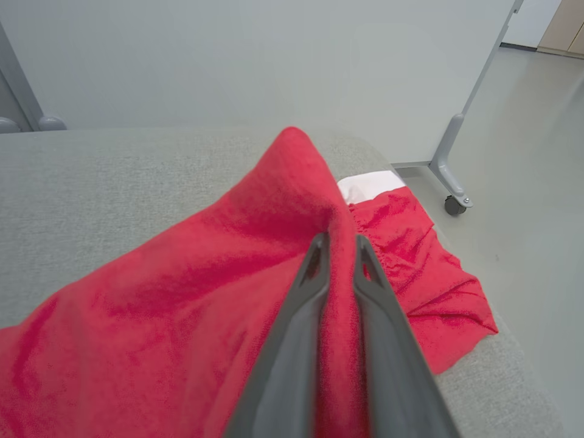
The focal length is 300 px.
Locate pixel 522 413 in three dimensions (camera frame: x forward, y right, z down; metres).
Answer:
(0.180, 0.153, 0.131)

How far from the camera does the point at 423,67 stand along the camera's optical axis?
2.215 ft

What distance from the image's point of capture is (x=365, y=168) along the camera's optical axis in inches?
14.13

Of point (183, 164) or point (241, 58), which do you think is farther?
point (241, 58)

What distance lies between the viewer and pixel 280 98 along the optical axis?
2.155 ft

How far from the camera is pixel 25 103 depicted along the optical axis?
0.567 m

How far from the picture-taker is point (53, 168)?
0.287 meters

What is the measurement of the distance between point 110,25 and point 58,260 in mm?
476

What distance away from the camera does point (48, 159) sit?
298 mm

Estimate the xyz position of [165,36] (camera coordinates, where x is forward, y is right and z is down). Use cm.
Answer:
(54.0, -22.0, -31.8)

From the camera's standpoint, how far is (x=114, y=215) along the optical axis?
0.256 metres

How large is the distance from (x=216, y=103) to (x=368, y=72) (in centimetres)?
33.9

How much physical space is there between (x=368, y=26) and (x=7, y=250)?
654mm

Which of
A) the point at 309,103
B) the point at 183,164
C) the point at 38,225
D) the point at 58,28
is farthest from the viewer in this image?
the point at 309,103

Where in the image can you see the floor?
(578, 213)

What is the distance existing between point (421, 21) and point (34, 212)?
28.39 inches

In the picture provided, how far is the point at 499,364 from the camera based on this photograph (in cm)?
20.1

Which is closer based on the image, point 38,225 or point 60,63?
point 38,225
